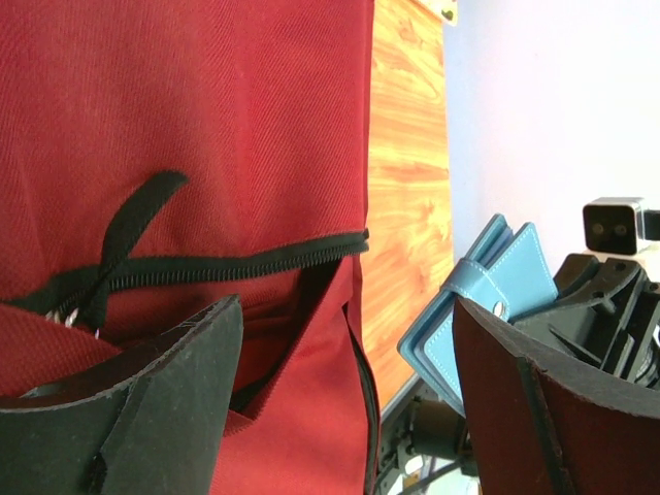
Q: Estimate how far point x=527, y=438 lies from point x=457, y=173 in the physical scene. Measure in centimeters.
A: 69.5 cm
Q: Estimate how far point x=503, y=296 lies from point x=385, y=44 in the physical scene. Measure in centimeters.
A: 34.7 cm
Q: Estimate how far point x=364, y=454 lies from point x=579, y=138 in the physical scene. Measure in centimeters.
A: 57.7 cm
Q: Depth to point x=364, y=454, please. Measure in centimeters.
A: 29.6 cm
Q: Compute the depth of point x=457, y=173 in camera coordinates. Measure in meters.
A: 0.738 m
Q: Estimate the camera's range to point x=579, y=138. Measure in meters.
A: 0.644 m
